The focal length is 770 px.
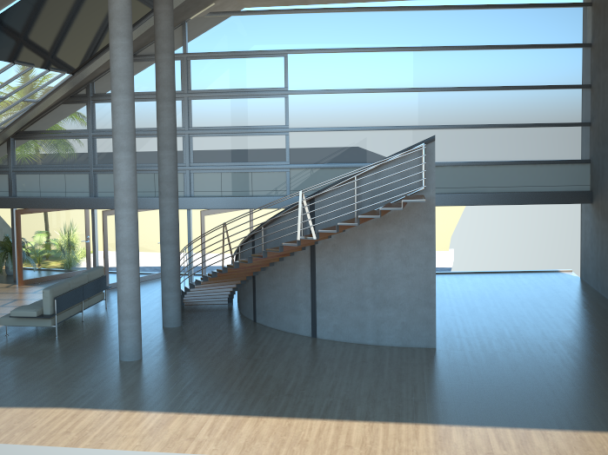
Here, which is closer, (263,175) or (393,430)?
(393,430)

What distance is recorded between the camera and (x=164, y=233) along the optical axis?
14843 millimetres

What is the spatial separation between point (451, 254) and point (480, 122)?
634 cm

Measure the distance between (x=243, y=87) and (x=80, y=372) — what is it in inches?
341

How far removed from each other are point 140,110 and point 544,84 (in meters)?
9.76

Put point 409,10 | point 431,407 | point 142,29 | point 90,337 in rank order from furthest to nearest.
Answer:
point 409,10 > point 142,29 > point 90,337 > point 431,407

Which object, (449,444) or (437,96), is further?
(437,96)

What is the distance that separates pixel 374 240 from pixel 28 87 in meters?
8.64

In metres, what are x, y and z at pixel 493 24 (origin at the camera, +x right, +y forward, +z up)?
(4.49, 18.29, 4.82)

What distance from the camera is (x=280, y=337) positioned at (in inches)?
560

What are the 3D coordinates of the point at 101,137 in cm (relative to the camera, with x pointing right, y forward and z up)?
(-508, 1905, 225)

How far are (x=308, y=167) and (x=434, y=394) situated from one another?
853 cm

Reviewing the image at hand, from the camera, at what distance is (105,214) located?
18.8 meters

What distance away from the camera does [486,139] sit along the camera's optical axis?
18.6m

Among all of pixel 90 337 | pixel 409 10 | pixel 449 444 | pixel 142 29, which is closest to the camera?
pixel 449 444

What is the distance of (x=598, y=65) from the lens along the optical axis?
58.1ft

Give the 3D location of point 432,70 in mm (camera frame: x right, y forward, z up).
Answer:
(3057, 18329, 3733)

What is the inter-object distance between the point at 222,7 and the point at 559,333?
11.0 m

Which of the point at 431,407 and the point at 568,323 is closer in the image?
the point at 431,407

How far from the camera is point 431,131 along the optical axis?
18.5 m

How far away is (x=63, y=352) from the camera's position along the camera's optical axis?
13276mm

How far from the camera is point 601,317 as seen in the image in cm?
1558

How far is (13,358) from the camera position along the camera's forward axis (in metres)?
13.0
